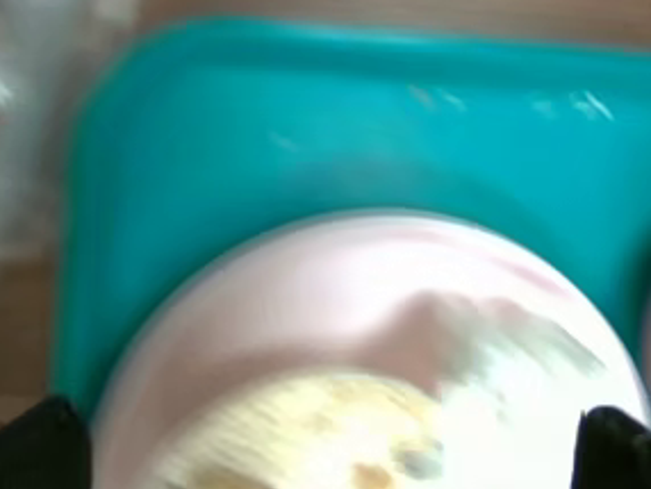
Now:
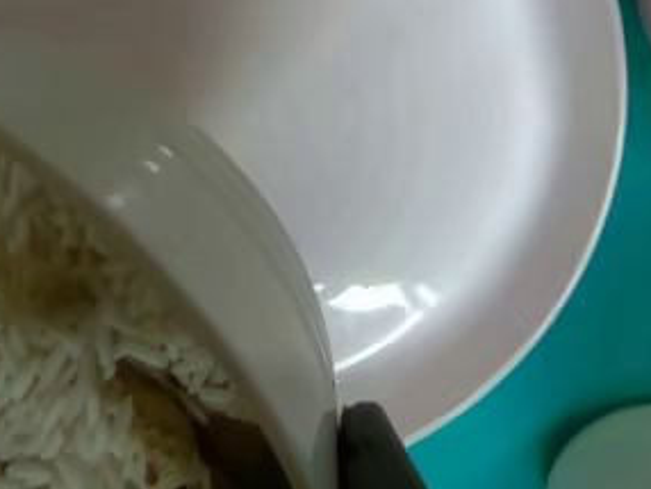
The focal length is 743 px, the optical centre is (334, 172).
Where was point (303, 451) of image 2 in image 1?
on the gripper
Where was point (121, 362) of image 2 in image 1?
out of view
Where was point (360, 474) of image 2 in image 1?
on the gripper
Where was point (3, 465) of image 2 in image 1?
out of view
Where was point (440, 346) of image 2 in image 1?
out of view
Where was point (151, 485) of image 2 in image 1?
out of view
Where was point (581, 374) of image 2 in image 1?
out of view
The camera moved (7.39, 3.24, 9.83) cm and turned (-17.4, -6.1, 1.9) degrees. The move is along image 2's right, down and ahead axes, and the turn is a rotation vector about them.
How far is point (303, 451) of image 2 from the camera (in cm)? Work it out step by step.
Same point in image 1: it moves with the camera, so can't triangulate
Depth by eye ≈ 7.4 cm
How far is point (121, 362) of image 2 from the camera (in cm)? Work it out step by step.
Same point in image 1: out of view, so can't triangulate
Depth by eye ≈ 9.8 cm
